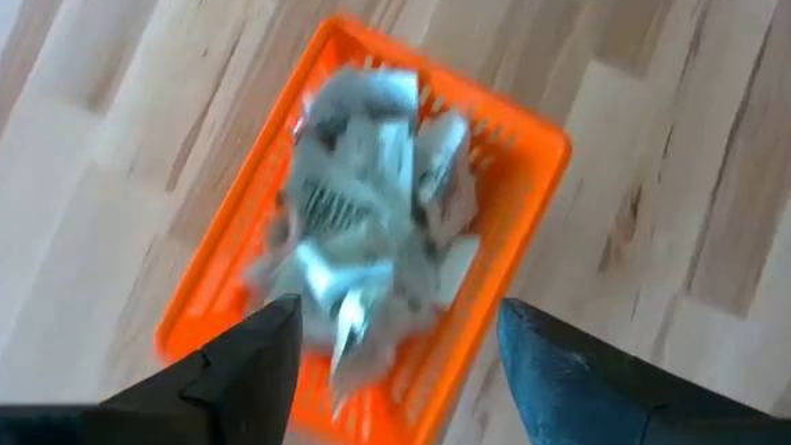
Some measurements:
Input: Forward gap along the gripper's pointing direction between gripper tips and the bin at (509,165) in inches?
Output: 4.5 inches
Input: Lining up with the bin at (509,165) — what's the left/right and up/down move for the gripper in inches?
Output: 2.2 inches right, 0.7 inches up
